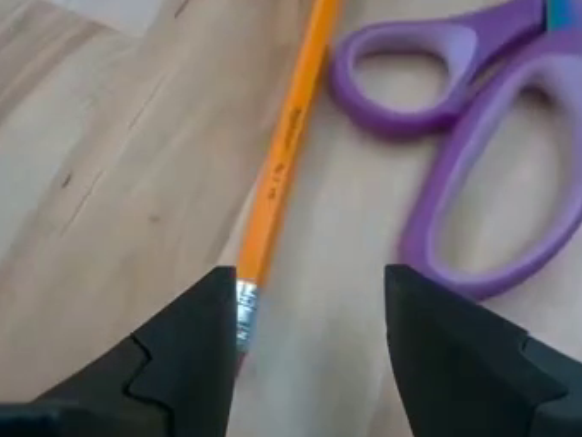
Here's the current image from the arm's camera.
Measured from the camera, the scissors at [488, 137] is 15.0 cm away.
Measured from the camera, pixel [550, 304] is 14.0 cm away.
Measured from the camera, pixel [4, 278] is 11.6 cm away.
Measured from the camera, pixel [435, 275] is 13.3 cm away.
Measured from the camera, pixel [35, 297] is 11.6 cm away.
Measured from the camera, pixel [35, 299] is 11.6 cm away.
